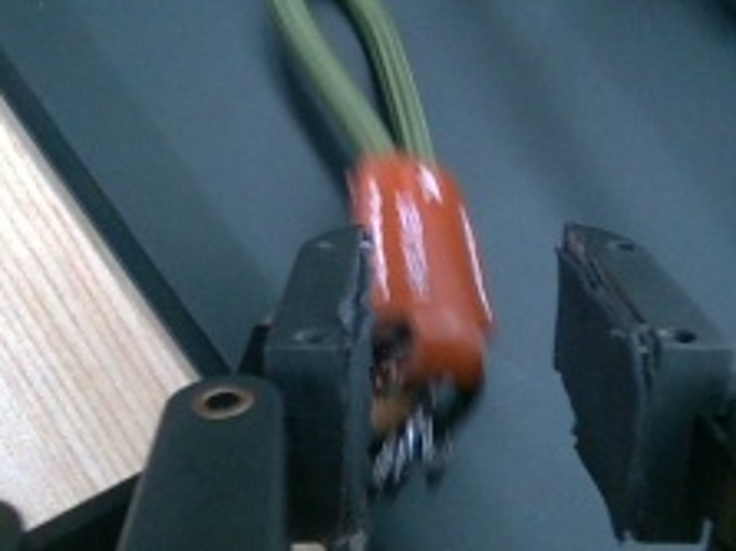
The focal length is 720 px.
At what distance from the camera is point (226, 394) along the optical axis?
7.3 cm

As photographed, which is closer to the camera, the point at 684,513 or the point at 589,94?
the point at 684,513

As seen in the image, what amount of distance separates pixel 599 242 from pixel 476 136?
0.07 metres

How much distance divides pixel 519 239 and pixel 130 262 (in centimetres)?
8.6

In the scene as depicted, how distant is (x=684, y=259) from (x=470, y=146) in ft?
0.18

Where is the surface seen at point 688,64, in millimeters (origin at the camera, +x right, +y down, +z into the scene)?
(79, -52, 170)

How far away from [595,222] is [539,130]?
0.083ft

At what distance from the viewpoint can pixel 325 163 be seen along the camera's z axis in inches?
6.38

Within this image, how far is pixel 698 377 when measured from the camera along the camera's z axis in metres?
0.07

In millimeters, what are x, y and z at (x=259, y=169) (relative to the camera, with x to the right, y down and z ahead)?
(-24, -24, 161)

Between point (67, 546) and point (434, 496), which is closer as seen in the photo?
point (67, 546)

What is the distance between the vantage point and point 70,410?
0.15 metres

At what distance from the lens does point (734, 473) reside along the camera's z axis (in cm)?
6.8

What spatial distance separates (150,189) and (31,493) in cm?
6.7

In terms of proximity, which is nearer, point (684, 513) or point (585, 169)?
point (684, 513)

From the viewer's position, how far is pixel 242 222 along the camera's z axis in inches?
6.27

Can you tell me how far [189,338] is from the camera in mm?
149

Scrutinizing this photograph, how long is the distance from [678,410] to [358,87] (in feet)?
0.37

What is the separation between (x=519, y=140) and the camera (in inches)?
6.50

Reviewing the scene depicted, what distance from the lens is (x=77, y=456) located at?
15.1cm

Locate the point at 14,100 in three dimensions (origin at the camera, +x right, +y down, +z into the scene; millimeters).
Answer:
(-78, -39, 161)
